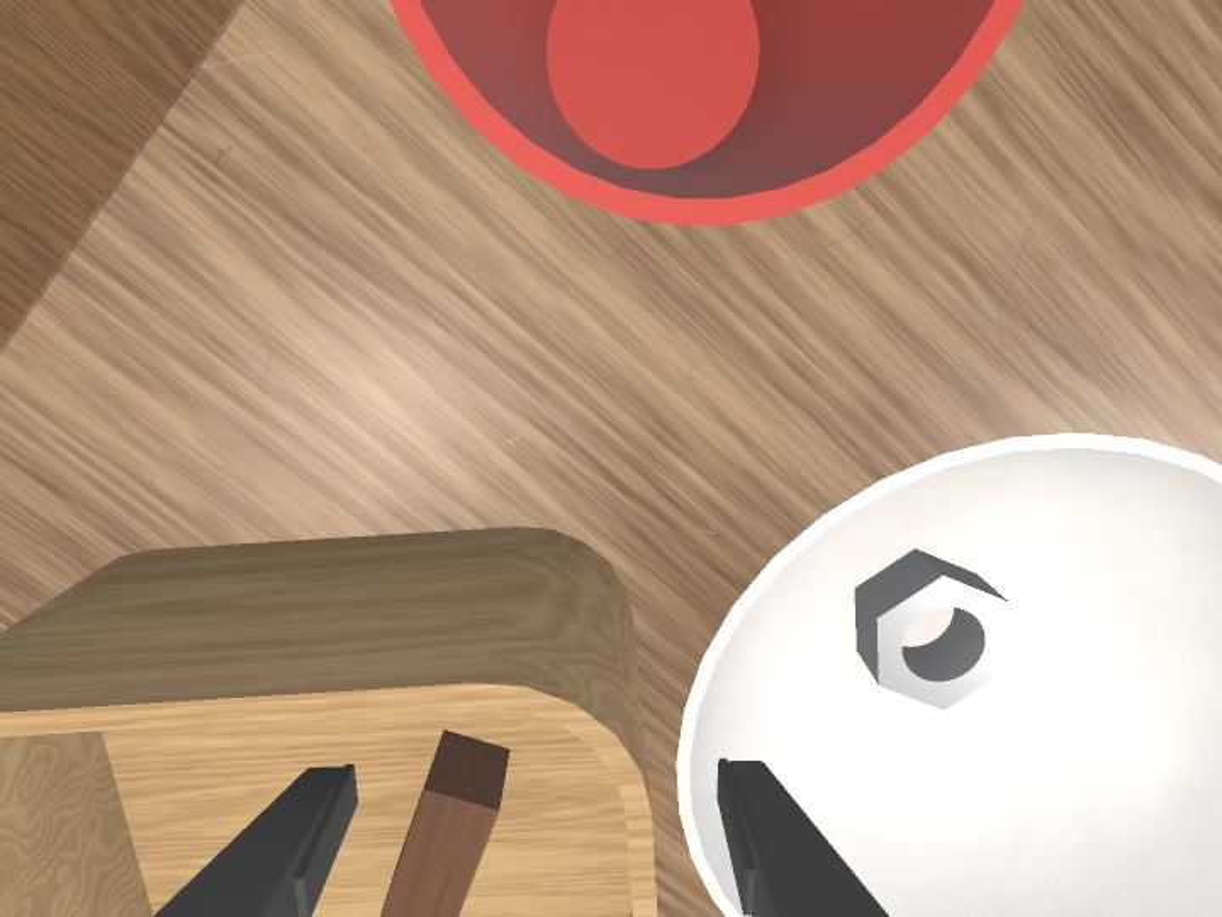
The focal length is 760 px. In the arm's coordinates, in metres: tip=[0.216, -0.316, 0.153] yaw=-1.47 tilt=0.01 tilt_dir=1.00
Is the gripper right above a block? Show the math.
Block: at (448, 829)
Going straight down, the gripper lands at: (556, 619)
Gap right in the image ~ -0.026 m
Gap up in the image ~ -0.046 m
Image right, in the arm's axes = (cos(yaw), sin(yaw)) = (cos(-1.47), sin(-1.47)) = (0.101, -0.995)
Image up, in the arm's axes = (-sin(yaw), cos(yaw)) = (0.995, 0.101)
Move = gap right * image right + gap up * image up = -0.026 * (0.101, -0.995) + (-0.046) * (0.995, 0.101) = (-0.048, 0.021) m
Goal = tip + move = (0.216, -0.316) + (-0.048, 0.021) = (0.168, -0.295) m
Distance to move = sqrt((-0.048)**2 + 0.021**2) = 0.052 m
Lined up (within 0.02 m)? 0.052 >= 0.02, so no
